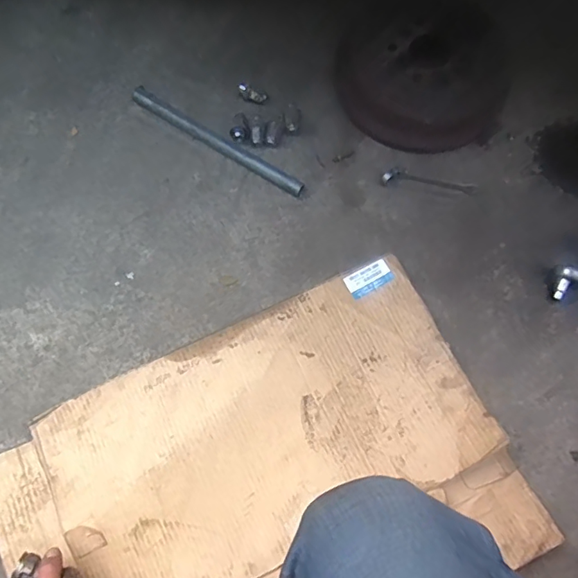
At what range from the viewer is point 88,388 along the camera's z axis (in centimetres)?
65.2

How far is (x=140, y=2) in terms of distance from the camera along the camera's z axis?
2.928ft

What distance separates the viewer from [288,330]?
0.669 m

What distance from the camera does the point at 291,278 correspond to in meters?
0.713

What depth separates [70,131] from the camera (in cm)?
78.6

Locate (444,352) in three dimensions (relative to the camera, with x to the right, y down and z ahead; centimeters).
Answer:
(20.7, 8.5, 66.2)

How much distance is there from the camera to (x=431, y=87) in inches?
29.63

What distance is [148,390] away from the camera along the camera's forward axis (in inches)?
25.39

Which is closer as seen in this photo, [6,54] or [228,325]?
[228,325]

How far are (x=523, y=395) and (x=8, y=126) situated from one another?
0.881 meters

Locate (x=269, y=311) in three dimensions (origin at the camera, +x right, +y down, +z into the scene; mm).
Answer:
(-28, 31, 686)

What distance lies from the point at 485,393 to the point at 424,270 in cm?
18.9

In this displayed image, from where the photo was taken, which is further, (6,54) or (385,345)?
(6,54)

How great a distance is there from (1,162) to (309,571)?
2.471 feet

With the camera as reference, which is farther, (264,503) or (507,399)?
(507,399)

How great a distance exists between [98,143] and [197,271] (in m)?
0.273

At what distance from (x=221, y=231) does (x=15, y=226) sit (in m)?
0.313

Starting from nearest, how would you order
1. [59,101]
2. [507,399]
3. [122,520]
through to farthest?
[122,520]
[507,399]
[59,101]

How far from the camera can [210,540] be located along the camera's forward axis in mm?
597

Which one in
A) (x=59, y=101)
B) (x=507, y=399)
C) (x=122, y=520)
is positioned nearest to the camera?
(x=122, y=520)

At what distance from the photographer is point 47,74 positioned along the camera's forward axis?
0.824 meters

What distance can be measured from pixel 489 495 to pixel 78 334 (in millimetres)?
583

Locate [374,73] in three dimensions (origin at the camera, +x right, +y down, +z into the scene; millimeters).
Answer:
(130, -329, 766)
